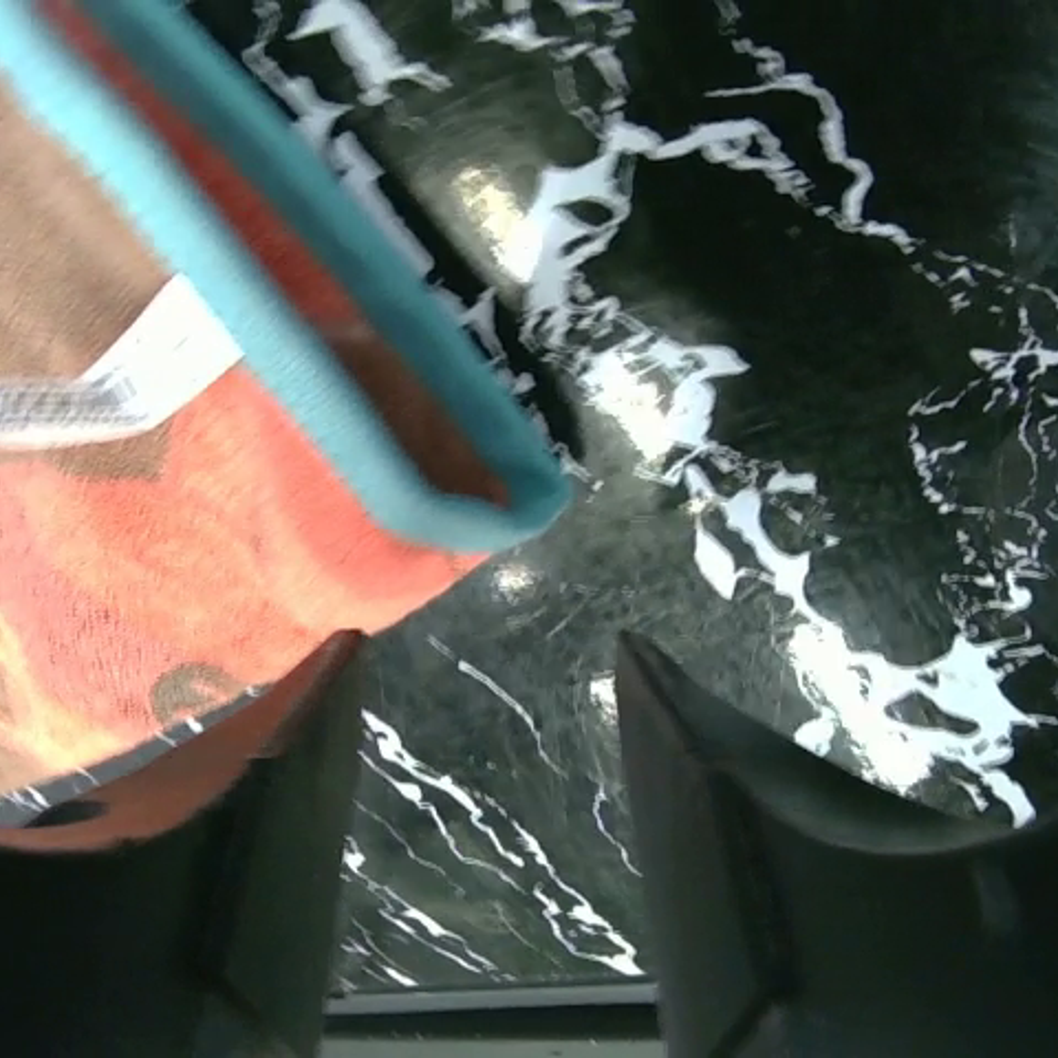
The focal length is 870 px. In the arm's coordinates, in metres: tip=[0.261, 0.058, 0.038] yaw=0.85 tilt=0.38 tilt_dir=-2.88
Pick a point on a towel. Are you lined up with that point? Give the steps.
Towel: pixel (7, 611)
Spot straight below the gripper: (537, 543)
Gap right in the image ≈ -0.144 m
Gap up in the image ≈ -0.049 m
Image right, in the arm's axes = (cos(yaw), sin(yaw)) = (cos(0.85), sin(0.85)) = (0.660, 0.751)
Image up, in the arm's axes = (-sin(yaw), cos(yaw)) = (-0.751, 0.660)
Move = gap right * image right + gap up * image up = -0.144 * (0.660, 0.751) + (-0.049) * (-0.751, 0.660) = (-0.058, -0.140) m
New position = tip + move = (0.261, 0.058) + (-0.058, -0.140) = (0.203, -0.082) m
Distance to move = sqrt((-0.058)^2 + (-0.140)^2) = 0.152 m
Lined up (within 0.02 m)? 0.152 >= 0.02, so no
